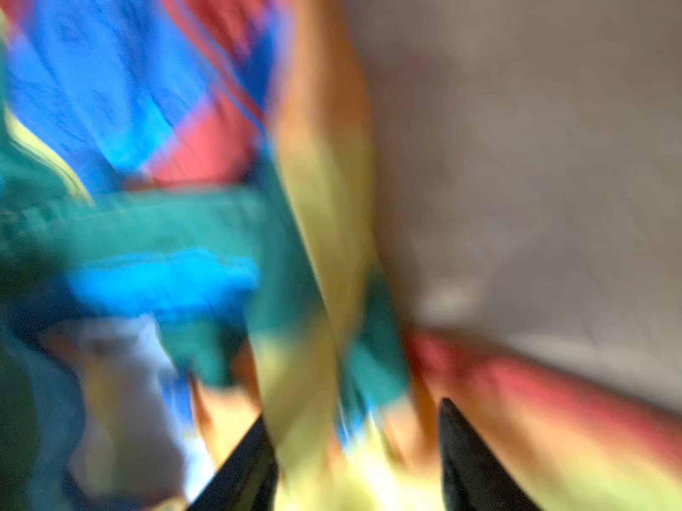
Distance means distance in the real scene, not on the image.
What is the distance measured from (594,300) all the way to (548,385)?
3.4 centimetres

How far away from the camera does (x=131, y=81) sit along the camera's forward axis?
0.355 feet

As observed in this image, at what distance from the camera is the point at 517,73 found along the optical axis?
0.10 m

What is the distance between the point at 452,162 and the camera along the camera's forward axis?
110mm

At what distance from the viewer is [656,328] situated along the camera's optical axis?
0.316ft

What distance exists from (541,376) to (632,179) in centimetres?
7.2

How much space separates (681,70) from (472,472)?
0.13m

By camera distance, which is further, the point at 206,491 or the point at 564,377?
the point at 564,377

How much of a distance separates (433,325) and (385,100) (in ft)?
0.29

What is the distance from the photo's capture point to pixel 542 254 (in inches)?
4.11

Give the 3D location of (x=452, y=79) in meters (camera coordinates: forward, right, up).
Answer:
(0.107, 0.042, 0.062)

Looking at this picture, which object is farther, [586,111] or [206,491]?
[586,111]

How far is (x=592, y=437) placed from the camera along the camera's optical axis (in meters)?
0.10

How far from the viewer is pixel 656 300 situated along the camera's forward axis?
9.6 centimetres

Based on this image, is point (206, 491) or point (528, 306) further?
point (528, 306)

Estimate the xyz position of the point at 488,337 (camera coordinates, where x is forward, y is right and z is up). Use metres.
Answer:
(0.113, 0.059, -0.031)

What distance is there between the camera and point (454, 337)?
4.60 inches

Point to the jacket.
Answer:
(151, 229)
